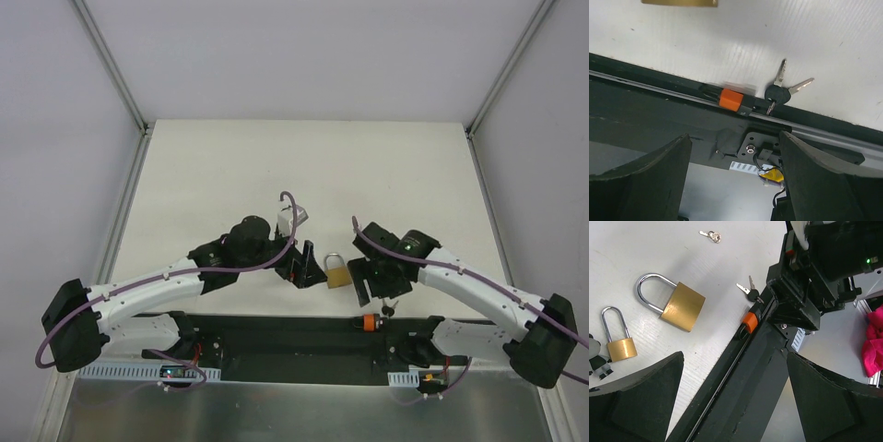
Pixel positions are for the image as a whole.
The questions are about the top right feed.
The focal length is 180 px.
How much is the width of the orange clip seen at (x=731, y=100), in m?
0.027 m
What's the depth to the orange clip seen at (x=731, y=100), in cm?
21.4 cm
